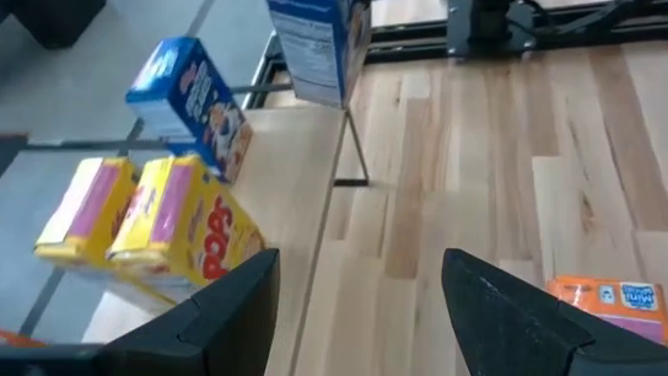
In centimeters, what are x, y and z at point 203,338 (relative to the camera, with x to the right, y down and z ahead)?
(-2.0, 2.3, 5.9)

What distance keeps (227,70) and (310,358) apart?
2116 millimetres

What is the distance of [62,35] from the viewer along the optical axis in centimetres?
286.9

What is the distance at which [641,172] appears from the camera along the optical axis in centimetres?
46.2

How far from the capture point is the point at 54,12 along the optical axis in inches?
110.56

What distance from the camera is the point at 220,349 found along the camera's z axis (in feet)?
0.206

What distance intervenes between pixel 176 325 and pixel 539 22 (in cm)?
70.4

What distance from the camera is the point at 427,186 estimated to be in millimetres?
523

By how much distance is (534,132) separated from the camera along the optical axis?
529 mm

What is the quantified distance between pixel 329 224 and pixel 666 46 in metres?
0.530

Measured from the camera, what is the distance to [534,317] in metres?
0.067

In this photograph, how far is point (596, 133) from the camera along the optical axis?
506 mm

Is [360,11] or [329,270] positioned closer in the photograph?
[360,11]

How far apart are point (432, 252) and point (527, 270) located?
10.3 cm

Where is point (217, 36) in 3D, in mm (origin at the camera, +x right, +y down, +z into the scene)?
(-734, -958, 2525)

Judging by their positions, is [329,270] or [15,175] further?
[15,175]

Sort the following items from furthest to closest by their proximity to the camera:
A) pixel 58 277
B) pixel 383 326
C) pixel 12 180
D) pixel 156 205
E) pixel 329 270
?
pixel 12 180, pixel 58 277, pixel 329 270, pixel 383 326, pixel 156 205

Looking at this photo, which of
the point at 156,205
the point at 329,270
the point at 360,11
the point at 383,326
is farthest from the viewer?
the point at 329,270

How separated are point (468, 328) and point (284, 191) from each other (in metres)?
0.304

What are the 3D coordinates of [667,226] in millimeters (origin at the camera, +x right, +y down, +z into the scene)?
(356, 41, 422)

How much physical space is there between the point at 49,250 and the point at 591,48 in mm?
698

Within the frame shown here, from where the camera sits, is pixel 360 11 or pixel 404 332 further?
pixel 404 332

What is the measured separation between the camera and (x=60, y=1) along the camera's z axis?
2.842m
